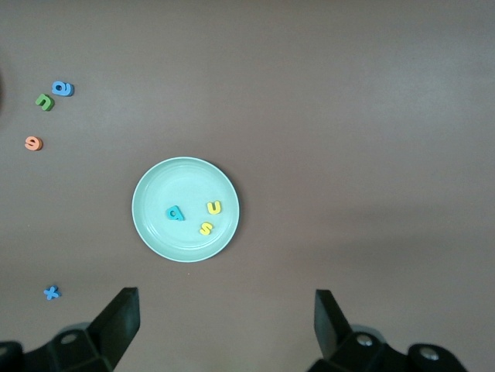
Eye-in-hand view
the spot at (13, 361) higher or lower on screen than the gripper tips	lower
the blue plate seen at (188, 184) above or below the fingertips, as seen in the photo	above
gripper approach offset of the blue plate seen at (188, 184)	40.6 cm
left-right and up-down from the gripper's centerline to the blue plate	left by 10.0 cm, then up by 1.9 cm
